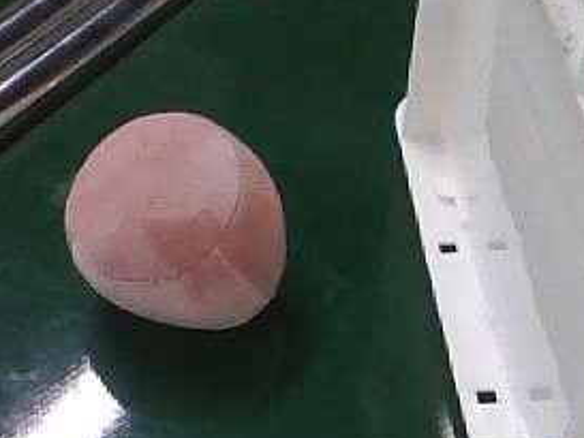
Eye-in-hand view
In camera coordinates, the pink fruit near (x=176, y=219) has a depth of 38 cm.
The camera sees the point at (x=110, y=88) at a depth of 55 cm.
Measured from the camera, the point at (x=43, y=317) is 44 cm away.
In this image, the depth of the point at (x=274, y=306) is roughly 44 cm.
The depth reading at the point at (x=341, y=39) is 57 cm.
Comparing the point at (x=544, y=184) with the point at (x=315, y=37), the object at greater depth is the point at (x=315, y=37).
